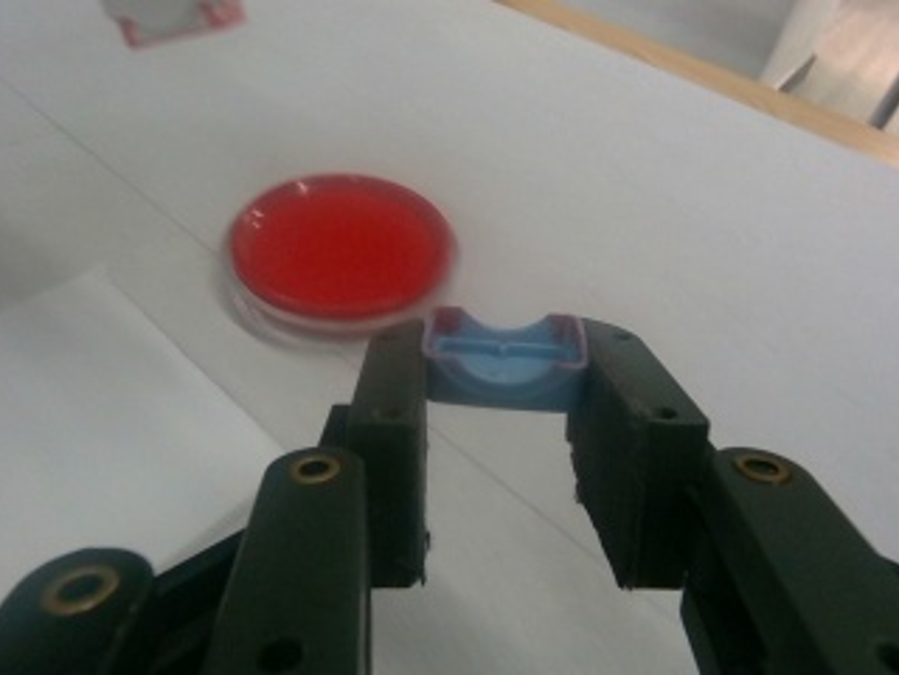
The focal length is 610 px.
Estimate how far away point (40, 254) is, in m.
0.209
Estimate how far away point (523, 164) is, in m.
0.282
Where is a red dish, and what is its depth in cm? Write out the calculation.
Location: (338, 254)
Endpoints: (228, 254), (453, 254)
Apparent size = 453 − 228 = 225 px
Physical size ≈ 7.4 cm
Distance = focal length × physical size ÷ apparent size = 610 × 7.4 ÷ 225 = 20.1 cm
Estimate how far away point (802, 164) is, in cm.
30.8
